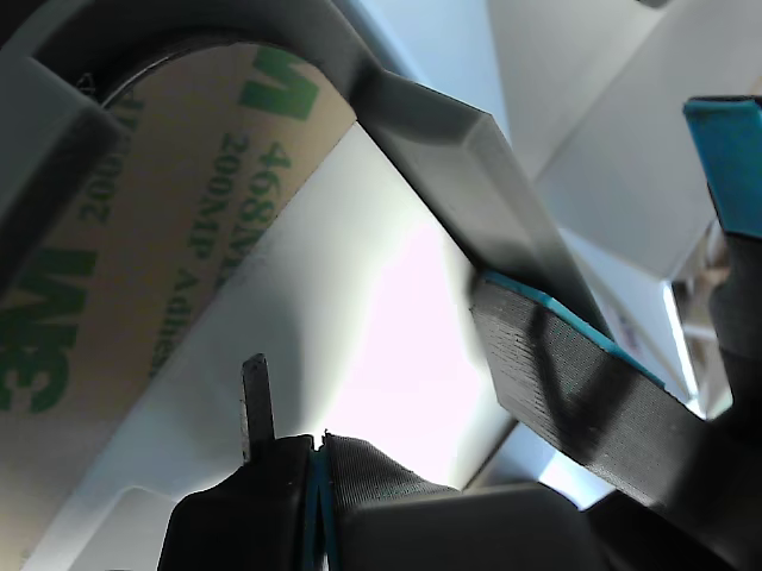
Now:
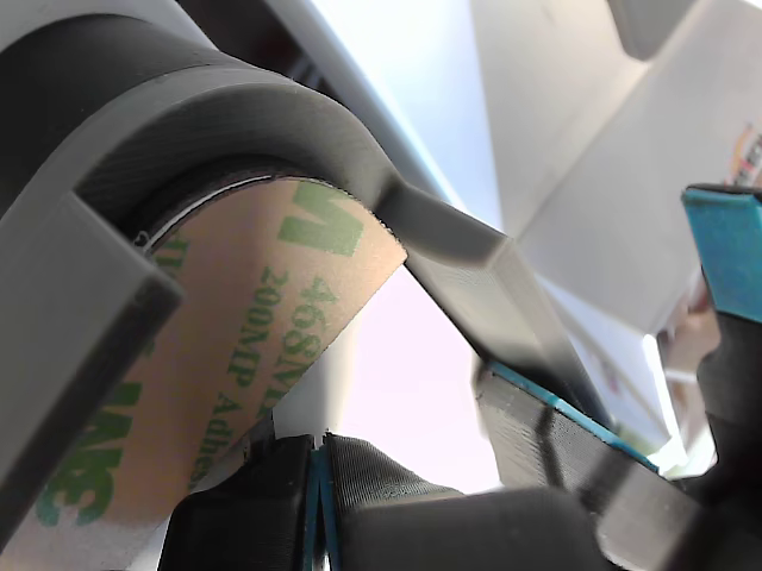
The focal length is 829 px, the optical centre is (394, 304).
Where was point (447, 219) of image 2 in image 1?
[424, 99]
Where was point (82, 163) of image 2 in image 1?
[44, 30]
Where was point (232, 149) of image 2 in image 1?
[197, 19]
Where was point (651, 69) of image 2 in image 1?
[666, 18]
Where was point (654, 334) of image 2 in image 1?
[669, 280]
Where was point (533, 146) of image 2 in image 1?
[546, 90]
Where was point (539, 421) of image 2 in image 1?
[532, 323]
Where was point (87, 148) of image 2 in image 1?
[50, 17]
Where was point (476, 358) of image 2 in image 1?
[469, 266]
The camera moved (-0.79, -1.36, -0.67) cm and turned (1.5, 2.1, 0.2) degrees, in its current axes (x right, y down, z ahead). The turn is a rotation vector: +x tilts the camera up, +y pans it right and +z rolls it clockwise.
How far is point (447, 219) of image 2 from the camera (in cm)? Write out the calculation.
In image 1: (424, 99)
Lens distortion: small
With the camera's turn undone = (424, 99) rotated by (-1.5, -2.1, -0.2) degrees = (393, 122)
Parallax in y = 122 − 219 = -97 px
Pixels from centre = 122 − 304 = -182 px
Depth = (focal length × move down − pixels from centre × move ahead) / parallax = (829 × (-1.36) − (-182) × (-0.67)) / (-97) = (-1127.44 − 121.94) / (-97) = -1249.38 / (-97) = 12.9 cm
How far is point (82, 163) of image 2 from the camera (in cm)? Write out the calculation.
In image 1: (44, 30)
Lens distortion: too large to triangulate
Depth ≈ 8.9 cm
